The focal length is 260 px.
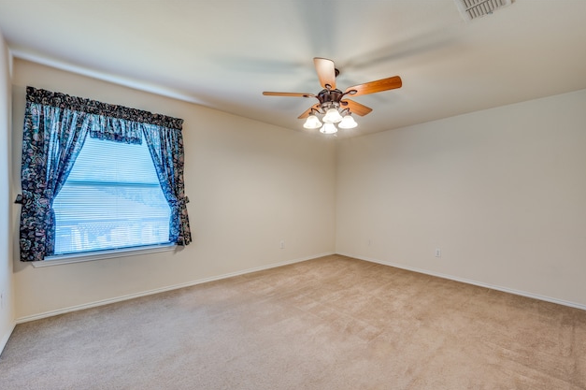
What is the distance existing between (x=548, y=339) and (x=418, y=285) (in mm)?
1474

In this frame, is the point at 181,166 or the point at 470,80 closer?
the point at 470,80

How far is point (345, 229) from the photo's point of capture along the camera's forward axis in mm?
5517

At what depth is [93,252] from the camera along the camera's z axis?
2903 mm

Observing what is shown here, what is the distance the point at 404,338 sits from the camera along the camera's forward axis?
7.58 ft

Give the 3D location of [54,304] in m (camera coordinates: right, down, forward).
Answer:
(-2.49, 1.14, 2.69)

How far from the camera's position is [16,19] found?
6.43 ft

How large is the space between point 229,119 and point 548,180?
438 centimetres

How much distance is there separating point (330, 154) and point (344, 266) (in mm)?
2367

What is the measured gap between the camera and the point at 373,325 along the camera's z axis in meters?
2.55

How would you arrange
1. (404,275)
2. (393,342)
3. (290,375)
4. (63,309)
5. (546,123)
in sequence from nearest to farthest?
(290,375) < (393,342) < (63,309) < (546,123) < (404,275)

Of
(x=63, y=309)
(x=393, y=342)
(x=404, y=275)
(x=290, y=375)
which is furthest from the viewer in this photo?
(x=404, y=275)

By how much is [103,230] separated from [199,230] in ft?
3.70

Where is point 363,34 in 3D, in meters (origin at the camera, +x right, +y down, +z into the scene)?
(0.55, -1.27, 2.04)

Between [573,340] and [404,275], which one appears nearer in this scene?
[573,340]

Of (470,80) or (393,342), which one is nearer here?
(393,342)

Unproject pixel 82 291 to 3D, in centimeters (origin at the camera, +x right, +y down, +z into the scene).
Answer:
(-232, 106, 284)

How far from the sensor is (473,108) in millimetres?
3666

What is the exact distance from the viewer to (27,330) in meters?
2.37

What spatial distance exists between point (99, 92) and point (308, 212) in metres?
3.72

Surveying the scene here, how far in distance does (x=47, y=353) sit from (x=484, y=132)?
5.44m

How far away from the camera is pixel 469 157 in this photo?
3848 mm

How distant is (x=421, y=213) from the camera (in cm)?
436
